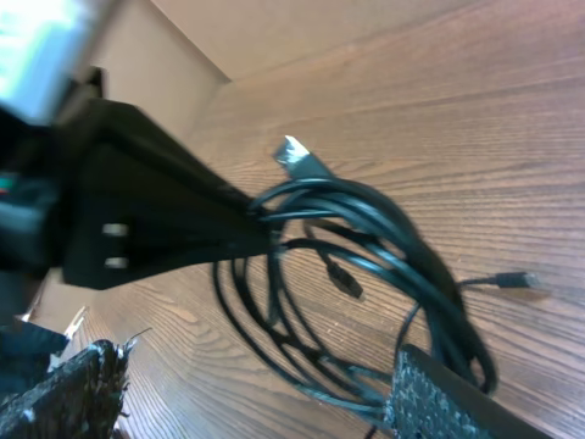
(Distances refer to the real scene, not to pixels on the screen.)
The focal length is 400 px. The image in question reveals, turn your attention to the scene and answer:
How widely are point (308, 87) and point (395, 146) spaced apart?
11.61 inches

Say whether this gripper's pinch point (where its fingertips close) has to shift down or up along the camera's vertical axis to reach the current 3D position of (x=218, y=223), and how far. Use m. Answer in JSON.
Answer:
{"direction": "up", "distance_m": 0.033}

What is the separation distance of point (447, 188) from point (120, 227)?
0.35 metres

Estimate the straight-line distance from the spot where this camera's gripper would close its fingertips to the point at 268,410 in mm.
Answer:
370

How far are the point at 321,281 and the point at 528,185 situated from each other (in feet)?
0.75

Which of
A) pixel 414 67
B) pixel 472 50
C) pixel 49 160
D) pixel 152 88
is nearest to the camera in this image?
pixel 49 160

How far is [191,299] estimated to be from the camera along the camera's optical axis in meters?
0.63

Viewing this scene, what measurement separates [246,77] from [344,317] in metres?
0.73

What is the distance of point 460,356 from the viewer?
0.15m

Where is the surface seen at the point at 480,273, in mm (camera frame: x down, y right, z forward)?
(47, 160, 351)

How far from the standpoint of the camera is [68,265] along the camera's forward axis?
15.1 centimetres

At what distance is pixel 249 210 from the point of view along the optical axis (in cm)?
16.5

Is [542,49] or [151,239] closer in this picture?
[151,239]

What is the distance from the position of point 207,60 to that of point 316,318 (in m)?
0.86

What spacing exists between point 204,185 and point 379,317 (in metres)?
0.29

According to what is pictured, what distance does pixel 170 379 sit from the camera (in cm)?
56.3

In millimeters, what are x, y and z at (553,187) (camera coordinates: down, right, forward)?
(-27, 219, 348)

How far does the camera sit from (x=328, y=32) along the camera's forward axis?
71.2cm

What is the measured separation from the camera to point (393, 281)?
0.14 m

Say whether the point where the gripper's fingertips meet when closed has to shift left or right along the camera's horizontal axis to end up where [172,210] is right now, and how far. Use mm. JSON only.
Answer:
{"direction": "left", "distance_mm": 37}

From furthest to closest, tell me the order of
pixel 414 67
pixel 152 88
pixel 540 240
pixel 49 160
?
pixel 152 88
pixel 414 67
pixel 540 240
pixel 49 160

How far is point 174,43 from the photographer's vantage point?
0.99m

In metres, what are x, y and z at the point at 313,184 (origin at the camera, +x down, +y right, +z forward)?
(-0.014, 0.008, 0.159)

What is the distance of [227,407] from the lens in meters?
0.46

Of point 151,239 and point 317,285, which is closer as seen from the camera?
point 151,239

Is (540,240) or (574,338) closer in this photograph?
(574,338)

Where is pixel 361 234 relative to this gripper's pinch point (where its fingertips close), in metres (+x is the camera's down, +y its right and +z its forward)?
(-0.029, 0.033, 0.059)
